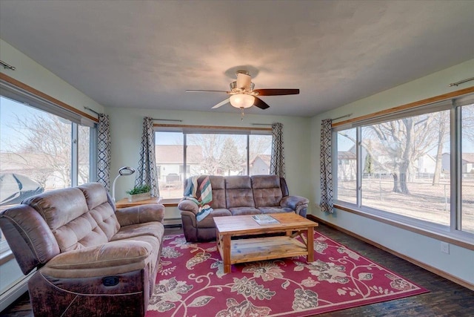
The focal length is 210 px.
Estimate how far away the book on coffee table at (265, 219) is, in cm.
290.2
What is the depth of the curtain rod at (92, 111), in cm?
348.2
